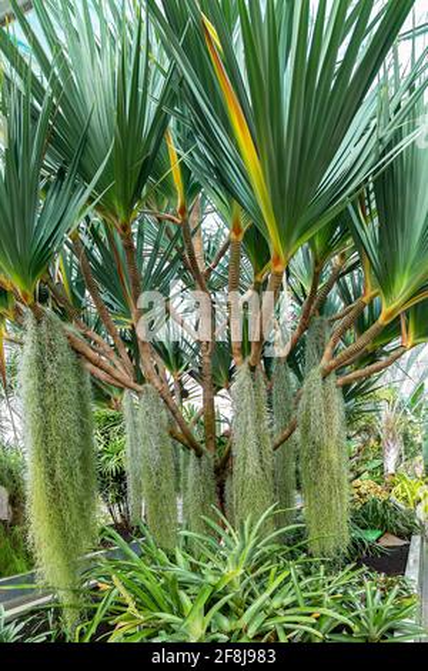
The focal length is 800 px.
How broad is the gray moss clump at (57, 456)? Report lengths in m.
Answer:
My estimate is 0.23 m.
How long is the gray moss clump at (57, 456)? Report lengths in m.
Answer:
About 1.10 m, I think.
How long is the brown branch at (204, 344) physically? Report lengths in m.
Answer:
Somewhere around 1.08 m.
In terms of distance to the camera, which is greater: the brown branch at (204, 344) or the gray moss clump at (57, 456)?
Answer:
I'd go with the brown branch.
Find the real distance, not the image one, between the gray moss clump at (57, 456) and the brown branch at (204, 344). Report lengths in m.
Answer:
About 1.04 m apart.
